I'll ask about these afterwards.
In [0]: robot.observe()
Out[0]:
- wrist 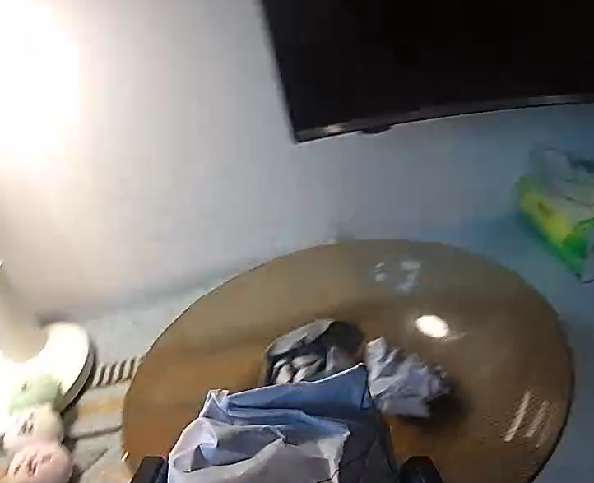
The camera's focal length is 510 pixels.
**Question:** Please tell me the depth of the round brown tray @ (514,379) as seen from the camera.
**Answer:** About 0.269 meters from the camera.

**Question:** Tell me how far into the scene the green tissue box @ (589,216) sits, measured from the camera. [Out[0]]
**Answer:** 0.405 meters from the camera.

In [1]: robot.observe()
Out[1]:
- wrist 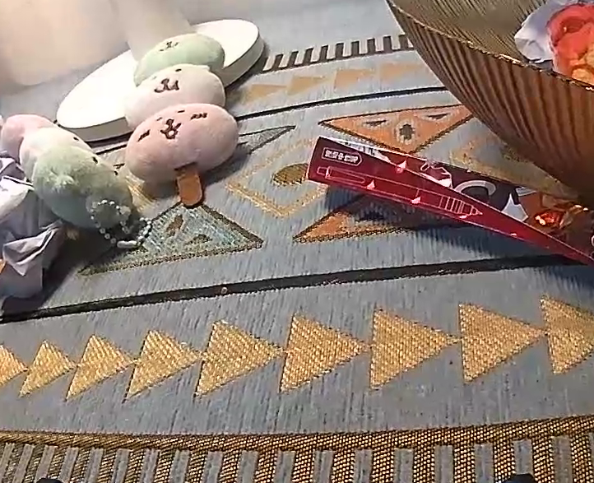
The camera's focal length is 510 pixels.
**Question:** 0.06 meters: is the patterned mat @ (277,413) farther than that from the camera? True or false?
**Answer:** True

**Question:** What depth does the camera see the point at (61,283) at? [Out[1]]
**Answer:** It's about 0.212 meters away.

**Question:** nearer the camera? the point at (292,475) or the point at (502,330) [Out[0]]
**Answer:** It's the point at (292,475).

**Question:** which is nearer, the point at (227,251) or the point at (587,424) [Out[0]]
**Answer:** The point at (587,424) is closest.

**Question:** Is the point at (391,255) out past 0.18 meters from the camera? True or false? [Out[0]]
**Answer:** True

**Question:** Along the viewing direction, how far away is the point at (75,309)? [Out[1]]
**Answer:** The point at (75,309) sits about 0.198 meters away.

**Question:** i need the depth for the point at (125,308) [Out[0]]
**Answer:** It's 0.520 meters away.

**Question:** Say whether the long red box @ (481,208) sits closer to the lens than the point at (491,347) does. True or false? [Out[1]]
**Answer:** False

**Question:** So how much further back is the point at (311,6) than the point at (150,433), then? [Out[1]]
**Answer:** The gap is 0.262 meters.

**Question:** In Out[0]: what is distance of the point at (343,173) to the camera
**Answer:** 0.500 meters from the camera.

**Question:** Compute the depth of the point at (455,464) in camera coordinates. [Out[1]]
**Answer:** Close to 0.115 meters.

